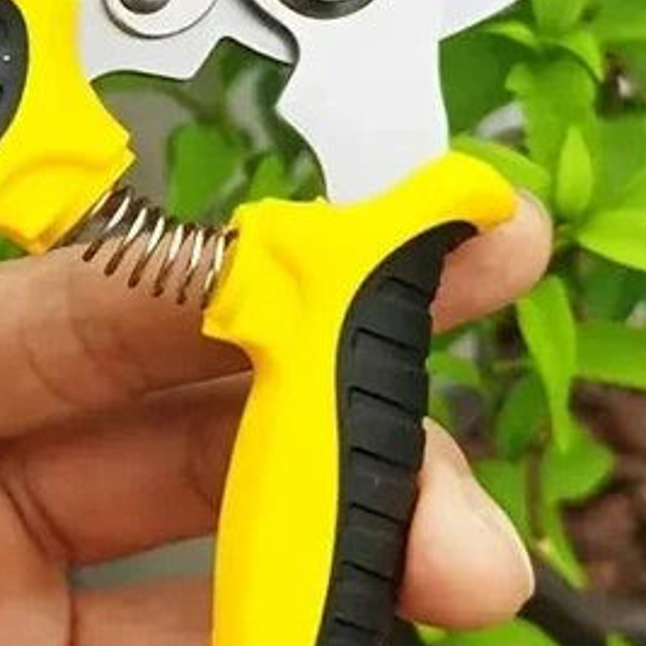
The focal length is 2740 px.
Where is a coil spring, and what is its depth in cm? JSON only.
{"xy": [153, 245], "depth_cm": 33.4}
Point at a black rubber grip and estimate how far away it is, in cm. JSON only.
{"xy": [349, 610], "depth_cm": 31.8}
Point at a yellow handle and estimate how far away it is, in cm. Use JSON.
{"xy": [291, 596], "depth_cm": 31.7}
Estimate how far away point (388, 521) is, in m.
0.319
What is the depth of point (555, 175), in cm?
36.5
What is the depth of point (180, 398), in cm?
40.5
